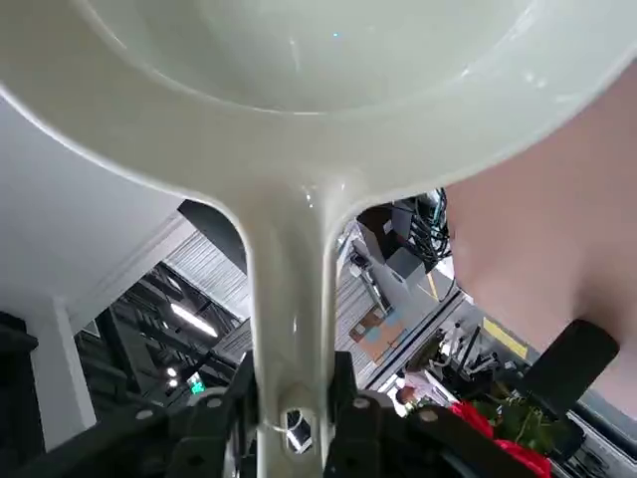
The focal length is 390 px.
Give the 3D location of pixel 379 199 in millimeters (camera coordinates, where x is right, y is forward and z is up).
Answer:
(19, 121, 14)

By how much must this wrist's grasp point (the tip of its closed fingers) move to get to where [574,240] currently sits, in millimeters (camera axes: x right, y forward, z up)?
(423, 467, 57)

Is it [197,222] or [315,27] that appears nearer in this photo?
[315,27]

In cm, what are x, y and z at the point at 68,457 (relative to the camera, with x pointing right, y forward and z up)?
(-5.6, 8.6, -4.8)

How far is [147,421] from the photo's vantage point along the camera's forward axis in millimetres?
99

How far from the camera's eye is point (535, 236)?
27.48 inches

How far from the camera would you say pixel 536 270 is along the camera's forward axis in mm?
782

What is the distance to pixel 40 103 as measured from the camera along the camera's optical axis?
0.11 metres

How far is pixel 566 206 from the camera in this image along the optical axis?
0.58 m

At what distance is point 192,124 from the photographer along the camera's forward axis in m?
0.14

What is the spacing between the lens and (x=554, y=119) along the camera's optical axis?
10.5 centimetres

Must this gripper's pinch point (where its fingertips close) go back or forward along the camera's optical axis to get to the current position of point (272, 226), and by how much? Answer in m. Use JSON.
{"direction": "back", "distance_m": 0.031}

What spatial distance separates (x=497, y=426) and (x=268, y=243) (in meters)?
0.77

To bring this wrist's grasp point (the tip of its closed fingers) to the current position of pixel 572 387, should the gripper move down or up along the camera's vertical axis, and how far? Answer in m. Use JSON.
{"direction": "down", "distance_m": 0.219}

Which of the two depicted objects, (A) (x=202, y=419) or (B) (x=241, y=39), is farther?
(B) (x=241, y=39)

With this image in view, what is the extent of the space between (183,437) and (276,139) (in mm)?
102

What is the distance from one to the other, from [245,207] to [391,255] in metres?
1.07

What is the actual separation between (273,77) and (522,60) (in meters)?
0.09

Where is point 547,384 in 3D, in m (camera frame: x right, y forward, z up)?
(0.432, 0.727, -0.267)

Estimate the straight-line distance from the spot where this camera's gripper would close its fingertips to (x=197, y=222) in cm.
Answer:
71.6

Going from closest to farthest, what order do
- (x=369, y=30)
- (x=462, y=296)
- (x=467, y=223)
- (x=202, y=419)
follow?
(x=202, y=419) → (x=369, y=30) → (x=467, y=223) → (x=462, y=296)

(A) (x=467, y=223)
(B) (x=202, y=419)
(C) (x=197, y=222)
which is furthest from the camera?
(A) (x=467, y=223)

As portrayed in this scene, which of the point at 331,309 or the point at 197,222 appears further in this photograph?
the point at 197,222

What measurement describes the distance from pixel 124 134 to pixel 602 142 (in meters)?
0.52

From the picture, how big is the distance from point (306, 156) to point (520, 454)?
27.49 inches

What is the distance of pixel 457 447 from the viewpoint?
8.8cm

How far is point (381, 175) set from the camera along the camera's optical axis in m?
0.13
